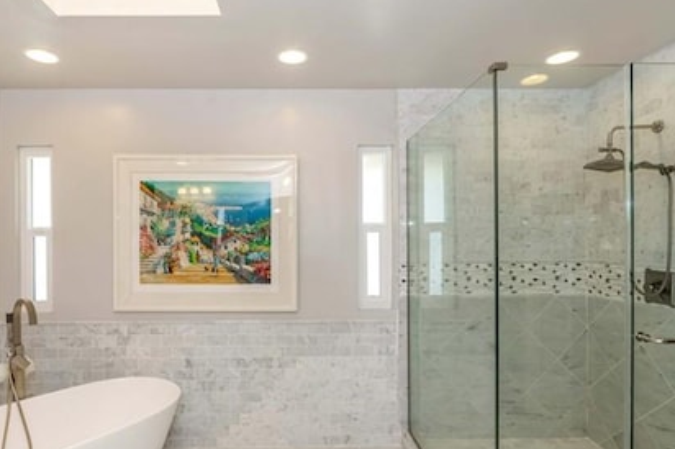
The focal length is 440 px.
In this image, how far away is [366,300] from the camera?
2975 mm

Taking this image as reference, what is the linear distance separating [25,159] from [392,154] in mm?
2478

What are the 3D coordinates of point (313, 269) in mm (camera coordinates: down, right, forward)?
(304, -175, 2913)

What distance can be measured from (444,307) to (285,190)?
123cm

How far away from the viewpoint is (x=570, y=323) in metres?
2.73

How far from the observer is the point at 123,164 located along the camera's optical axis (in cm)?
277

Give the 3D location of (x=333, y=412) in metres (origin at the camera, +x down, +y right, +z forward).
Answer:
(1.25, -0.04, 2.88)

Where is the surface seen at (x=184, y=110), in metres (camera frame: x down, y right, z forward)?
(-0.76, -1.04, 2.85)

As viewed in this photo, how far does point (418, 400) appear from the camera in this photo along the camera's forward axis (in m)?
2.90

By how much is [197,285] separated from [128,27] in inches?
62.1

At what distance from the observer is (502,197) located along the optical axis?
216cm

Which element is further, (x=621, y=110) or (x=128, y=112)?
(x=128, y=112)

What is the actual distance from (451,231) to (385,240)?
556 millimetres

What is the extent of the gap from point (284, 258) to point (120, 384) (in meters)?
1.30

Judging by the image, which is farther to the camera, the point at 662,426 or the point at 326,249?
the point at 326,249

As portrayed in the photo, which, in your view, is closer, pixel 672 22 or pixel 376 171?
pixel 672 22

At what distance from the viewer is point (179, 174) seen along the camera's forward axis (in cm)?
280

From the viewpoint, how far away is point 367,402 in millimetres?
2908

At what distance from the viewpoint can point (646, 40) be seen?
2432 mm

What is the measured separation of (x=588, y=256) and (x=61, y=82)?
3303 millimetres

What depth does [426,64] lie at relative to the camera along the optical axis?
2626 mm
